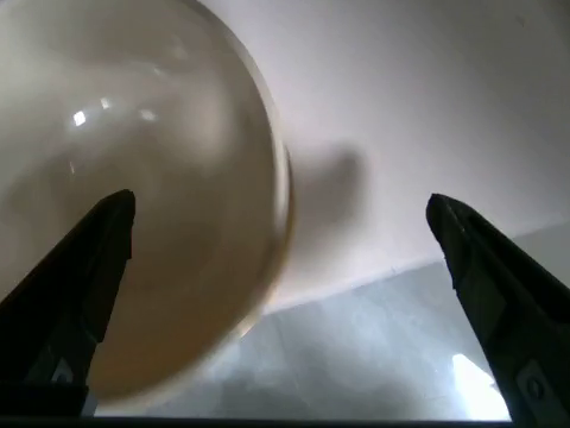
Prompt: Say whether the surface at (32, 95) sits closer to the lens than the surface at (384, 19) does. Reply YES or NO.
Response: YES

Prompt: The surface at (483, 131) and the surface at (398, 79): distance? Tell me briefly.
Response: They're about 4.2 centimetres apart.

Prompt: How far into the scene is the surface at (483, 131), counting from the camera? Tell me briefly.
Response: 17.1 centimetres, roughly.

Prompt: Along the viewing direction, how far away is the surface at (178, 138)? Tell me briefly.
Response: 16.5 centimetres from the camera.

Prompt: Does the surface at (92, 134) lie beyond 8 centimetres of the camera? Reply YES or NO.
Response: YES

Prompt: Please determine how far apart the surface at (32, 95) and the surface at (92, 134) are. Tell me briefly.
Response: The distance is about 2.7 centimetres.

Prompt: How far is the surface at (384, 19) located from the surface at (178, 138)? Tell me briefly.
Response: Roughly 10.4 centimetres in a straight line.

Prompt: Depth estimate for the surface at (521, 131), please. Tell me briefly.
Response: Maybe 16.8 centimetres.

